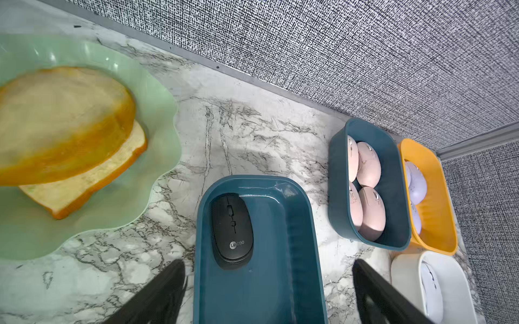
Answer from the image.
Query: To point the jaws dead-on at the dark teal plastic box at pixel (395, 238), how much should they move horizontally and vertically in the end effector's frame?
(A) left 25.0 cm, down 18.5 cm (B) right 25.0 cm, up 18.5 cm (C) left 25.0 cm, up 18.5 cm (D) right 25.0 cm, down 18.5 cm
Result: D
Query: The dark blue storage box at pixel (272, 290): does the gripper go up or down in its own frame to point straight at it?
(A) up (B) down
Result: B
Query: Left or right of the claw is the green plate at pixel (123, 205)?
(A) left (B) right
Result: A
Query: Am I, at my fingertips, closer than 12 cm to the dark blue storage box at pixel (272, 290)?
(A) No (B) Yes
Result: A
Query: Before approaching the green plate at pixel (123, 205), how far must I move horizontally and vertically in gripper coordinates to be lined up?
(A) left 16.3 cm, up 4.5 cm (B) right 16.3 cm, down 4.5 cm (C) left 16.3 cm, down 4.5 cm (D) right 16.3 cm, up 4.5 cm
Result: C
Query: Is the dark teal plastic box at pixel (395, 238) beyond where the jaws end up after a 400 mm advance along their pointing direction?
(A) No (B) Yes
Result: A
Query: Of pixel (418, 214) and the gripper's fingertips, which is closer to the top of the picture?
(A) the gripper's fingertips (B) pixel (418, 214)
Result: B
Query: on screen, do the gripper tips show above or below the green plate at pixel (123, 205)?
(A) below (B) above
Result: A
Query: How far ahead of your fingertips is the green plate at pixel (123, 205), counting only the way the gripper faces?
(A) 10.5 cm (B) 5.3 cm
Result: A
